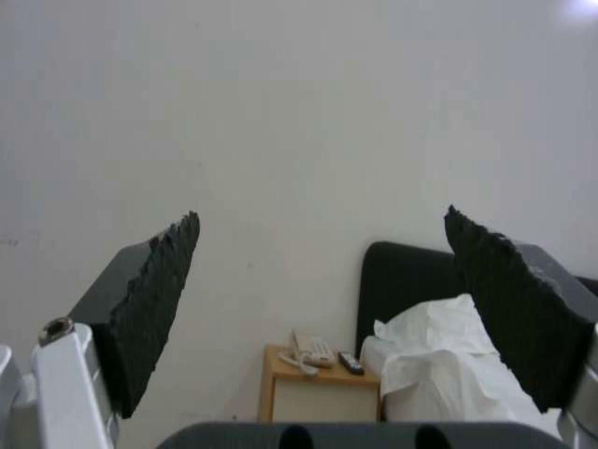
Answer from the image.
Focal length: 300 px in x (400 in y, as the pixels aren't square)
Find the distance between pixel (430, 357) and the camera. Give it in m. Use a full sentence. The depth of pixel (430, 357) is 0.89 meters.
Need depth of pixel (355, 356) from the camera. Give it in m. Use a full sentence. The distance from the camera to pixel (355, 356) is 1.42 meters.
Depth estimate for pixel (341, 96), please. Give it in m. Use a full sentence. The range from the camera to pixel (341, 96) is 1.47 meters.
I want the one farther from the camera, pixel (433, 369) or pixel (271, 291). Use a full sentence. Of the two, pixel (433, 369) and pixel (271, 291), the farther is pixel (271, 291).
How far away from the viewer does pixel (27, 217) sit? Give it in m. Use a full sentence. The camera is separated from pixel (27, 217) by 1.21 meters.
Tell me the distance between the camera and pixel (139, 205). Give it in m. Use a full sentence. The camera sees pixel (139, 205) at a depth of 1.28 meters.
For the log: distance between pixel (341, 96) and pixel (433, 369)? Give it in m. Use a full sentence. The distance of pixel (341, 96) from pixel (433, 369) is about 0.99 meters.
